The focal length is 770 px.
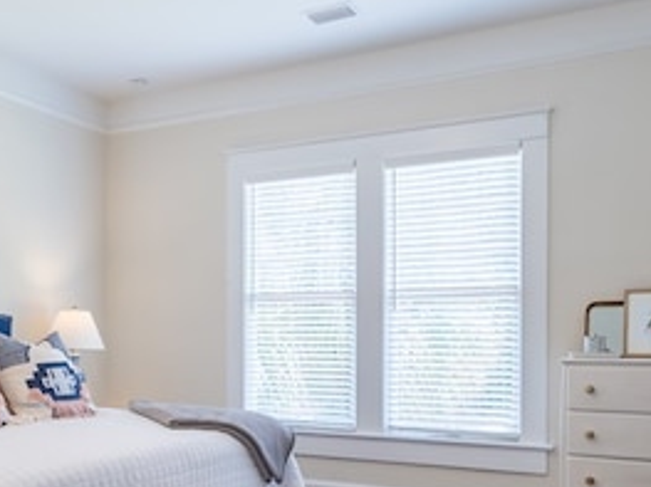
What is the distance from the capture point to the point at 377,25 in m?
4.47

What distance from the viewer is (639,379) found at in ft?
12.1

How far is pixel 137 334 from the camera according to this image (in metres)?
5.37

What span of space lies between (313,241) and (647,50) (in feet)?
6.75

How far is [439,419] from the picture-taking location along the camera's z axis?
447 cm

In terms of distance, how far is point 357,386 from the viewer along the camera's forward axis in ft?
15.4

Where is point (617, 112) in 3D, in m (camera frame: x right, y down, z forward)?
(1.49, -0.65, 4.33)

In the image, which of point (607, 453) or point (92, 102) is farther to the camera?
point (92, 102)

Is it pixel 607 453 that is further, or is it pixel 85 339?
pixel 85 339

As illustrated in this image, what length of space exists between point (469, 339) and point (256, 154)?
1825 millimetres

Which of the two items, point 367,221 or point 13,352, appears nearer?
point 13,352

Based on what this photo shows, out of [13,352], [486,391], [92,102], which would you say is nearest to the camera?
[13,352]

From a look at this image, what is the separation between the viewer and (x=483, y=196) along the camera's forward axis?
4542 millimetres

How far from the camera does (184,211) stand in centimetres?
531

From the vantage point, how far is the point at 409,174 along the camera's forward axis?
15.5 ft

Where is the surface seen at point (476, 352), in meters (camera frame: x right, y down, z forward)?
(0.84, 0.64, 4.46)

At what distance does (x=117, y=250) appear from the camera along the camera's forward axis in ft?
18.0

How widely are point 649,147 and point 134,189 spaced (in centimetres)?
326

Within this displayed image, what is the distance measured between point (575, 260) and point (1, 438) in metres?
3.06

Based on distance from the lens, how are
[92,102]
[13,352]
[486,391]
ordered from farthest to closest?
1. [92,102]
2. [486,391]
3. [13,352]

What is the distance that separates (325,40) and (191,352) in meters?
2.17

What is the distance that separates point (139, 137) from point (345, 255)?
1.81 metres

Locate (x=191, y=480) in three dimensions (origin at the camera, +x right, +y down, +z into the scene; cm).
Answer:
(-50, 88, 273)
